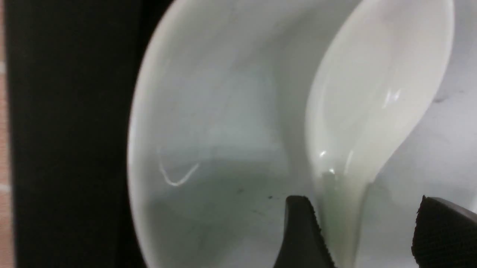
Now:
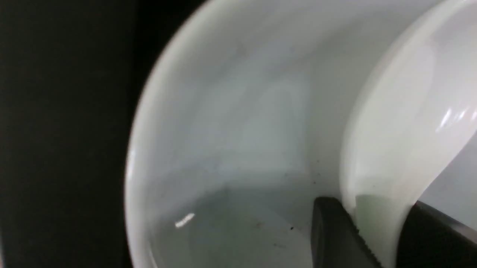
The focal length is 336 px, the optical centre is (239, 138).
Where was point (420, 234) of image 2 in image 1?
on the gripper
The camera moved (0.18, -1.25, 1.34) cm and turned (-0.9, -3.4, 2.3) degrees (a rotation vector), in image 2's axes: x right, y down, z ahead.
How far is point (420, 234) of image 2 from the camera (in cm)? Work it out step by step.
Same point in image 1: it moves with the camera, so can't triangulate
Depth by eye ≈ 9.7 cm
